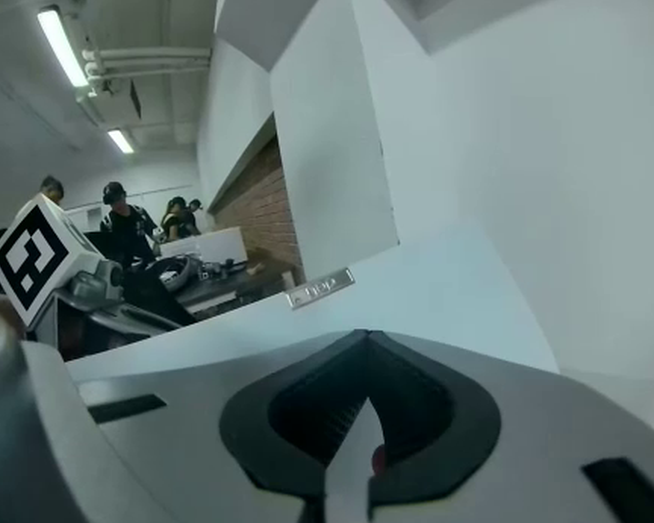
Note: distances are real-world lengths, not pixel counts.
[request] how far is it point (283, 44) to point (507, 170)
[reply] Just about 61.1 cm.
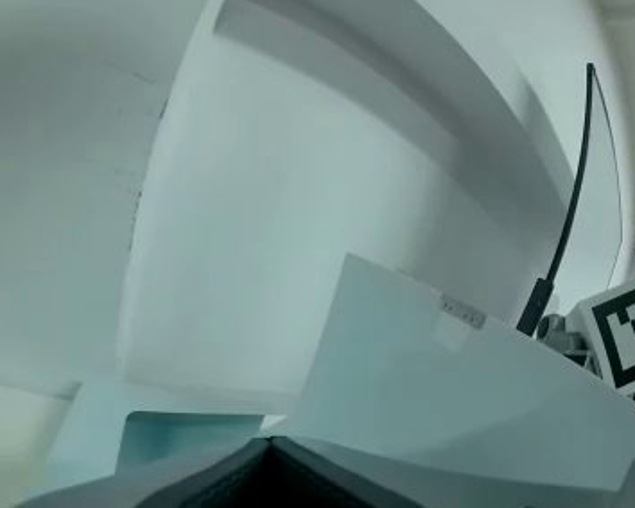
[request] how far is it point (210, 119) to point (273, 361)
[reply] Just about 51.6 cm.
